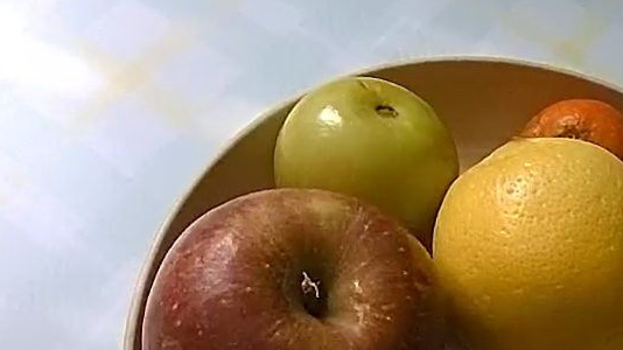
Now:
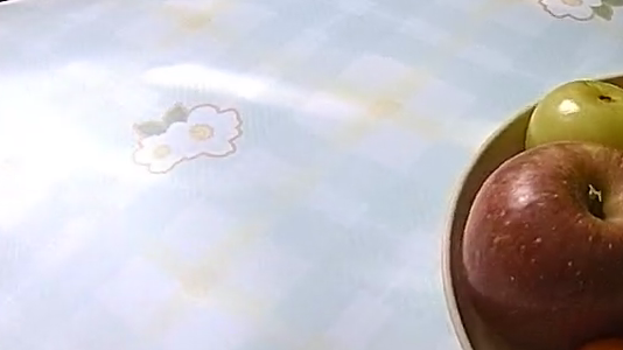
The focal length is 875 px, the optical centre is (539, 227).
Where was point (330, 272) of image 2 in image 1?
[21, 313]
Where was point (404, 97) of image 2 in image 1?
[156, 65]
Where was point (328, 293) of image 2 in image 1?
[14, 344]
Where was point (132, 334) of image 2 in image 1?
out of view
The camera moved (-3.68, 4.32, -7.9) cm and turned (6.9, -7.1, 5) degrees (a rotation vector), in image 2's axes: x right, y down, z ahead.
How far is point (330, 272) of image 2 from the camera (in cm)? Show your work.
In image 1: (21, 313)
Lens distortion: too large to triangulate
Depth ≈ 28.9 cm
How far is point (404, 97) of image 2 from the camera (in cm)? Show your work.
In image 1: (156, 65)
Lens distortion: too large to triangulate
Depth ≈ 35.3 cm
